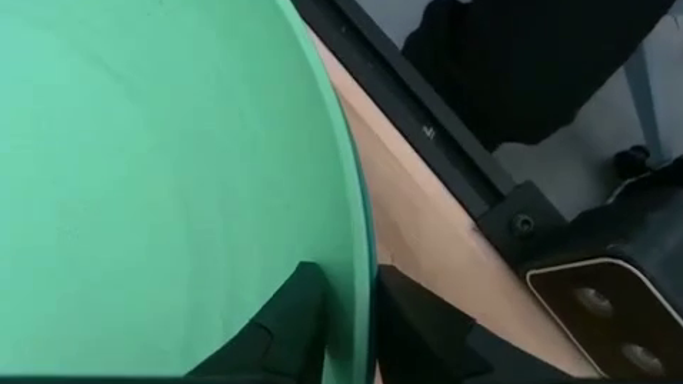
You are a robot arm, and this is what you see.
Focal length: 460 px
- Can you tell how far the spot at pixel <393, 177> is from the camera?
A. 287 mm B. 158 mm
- B.
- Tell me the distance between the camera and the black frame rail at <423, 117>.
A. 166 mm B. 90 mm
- A.
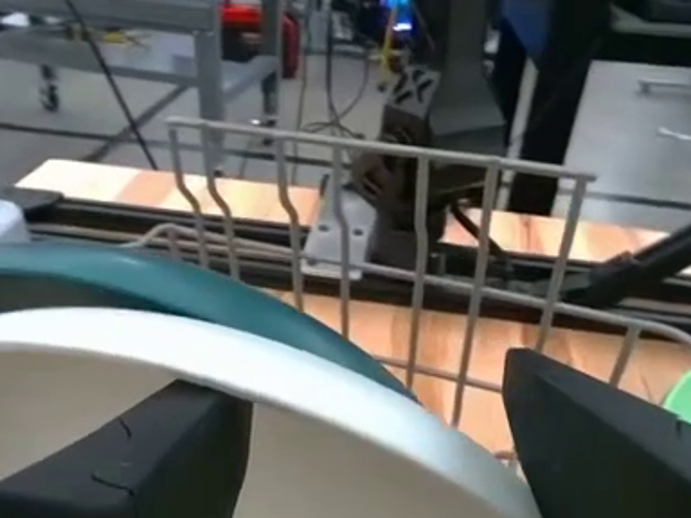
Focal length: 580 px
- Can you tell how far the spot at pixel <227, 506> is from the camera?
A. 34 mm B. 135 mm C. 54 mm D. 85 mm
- D.
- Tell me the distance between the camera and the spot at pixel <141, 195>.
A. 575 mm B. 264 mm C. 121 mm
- A.
